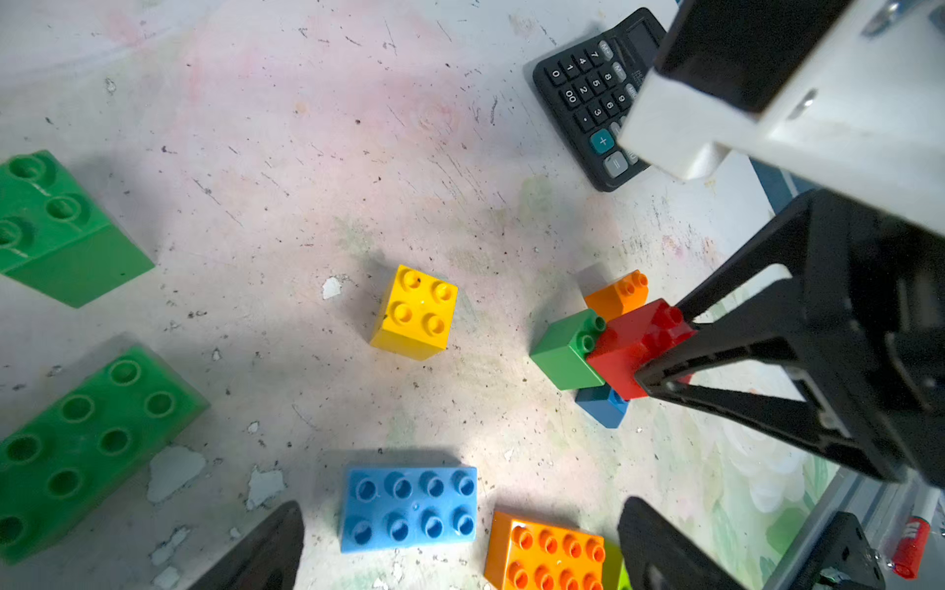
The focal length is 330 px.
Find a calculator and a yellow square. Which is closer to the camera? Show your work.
Calculator: pixel (588, 80), depth ≈ 28.3 cm
Yellow square: pixel (415, 318), depth ≈ 14.9 cm
Comparison: 14.9 < 28.3
Answer: yellow square
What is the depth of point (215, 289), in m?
0.16
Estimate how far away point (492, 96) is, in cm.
26.1
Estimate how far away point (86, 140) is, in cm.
15.2
